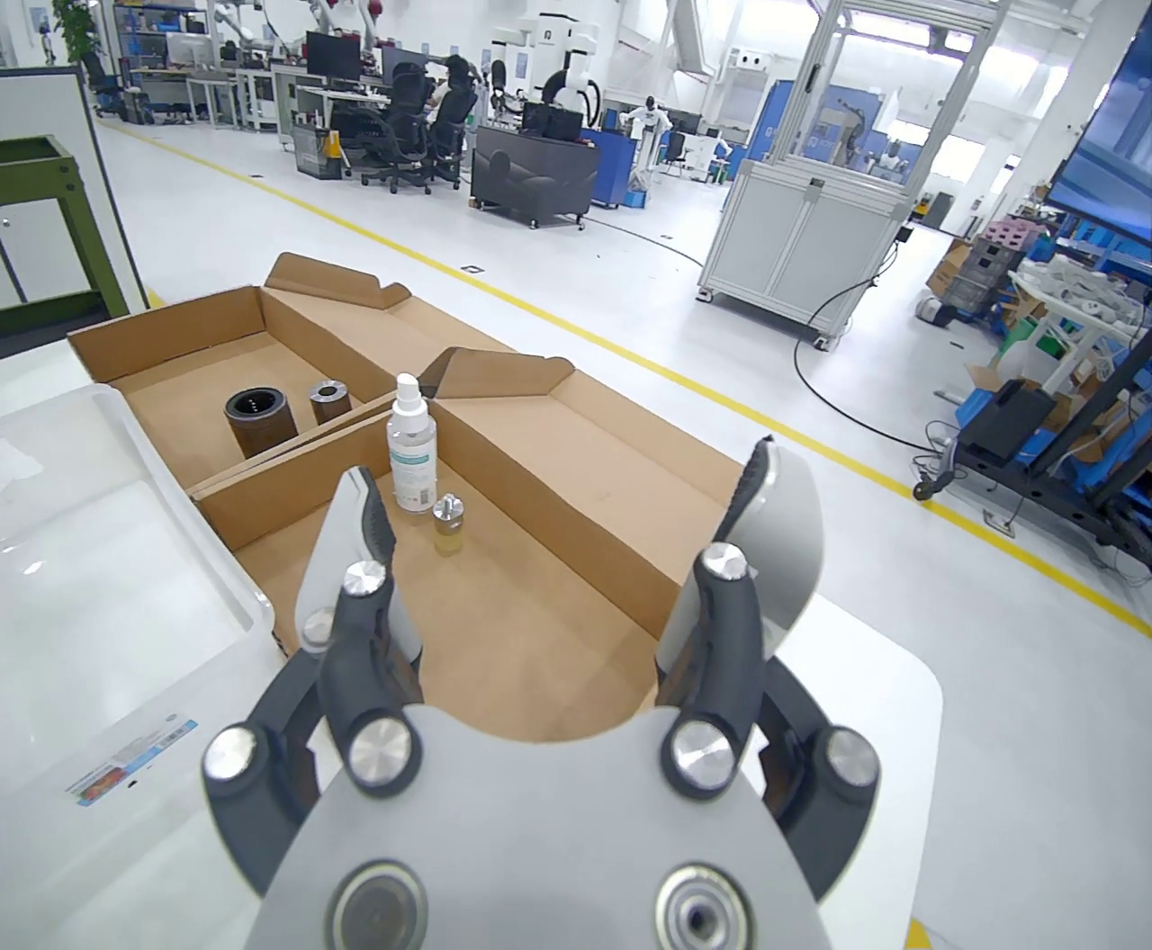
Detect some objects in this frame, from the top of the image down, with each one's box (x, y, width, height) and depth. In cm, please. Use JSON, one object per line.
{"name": "computer monitor", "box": [306, 31, 55, 51], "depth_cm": 307.9}
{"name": "computer monitor", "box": [166, 33, 46, 34], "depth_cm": 390.6}
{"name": "computer monitor", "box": [381, 46, 49, 41], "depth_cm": 316.6}
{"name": "black office chair", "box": [361, 63, 71, 131], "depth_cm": 341.1}
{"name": "black office chair", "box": [429, 82, 49, 108], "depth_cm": 351.1}
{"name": "blue cabinet", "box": [581, 129, 55, 79], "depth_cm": 393.9}
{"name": "black office chair", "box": [664, 130, 21, 47], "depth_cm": 662.1}
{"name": "brown cardboard box", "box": [926, 238, 45, 60], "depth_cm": 329.7}
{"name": "brown cardboard box", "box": [72, 255, 668, 484], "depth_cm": 35.9}
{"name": "white spray bottle", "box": [386, 373, 50, 140], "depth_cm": 34.7}
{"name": "dark metal cylinder", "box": [310, 380, 42, 45], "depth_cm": 43.6}
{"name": "dark metal cylinder", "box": [224, 387, 73, 71], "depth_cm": 37.5}
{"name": "small glass bottle", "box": [433, 493, 31, 64], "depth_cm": 35.8}

